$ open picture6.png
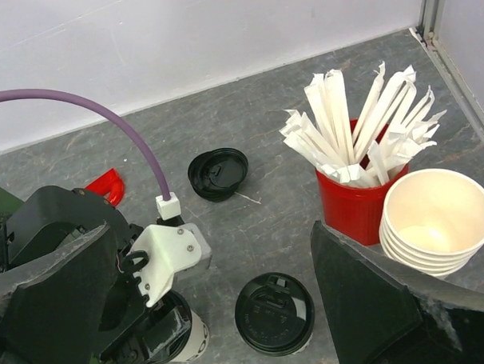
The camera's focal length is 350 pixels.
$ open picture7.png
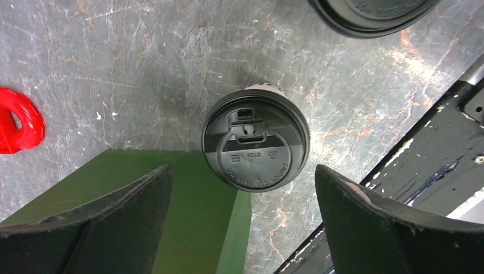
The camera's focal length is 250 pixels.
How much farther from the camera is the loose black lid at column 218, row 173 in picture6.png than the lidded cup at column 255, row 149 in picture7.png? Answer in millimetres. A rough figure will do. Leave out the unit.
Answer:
411
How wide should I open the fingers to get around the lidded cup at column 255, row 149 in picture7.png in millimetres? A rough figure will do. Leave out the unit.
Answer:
85
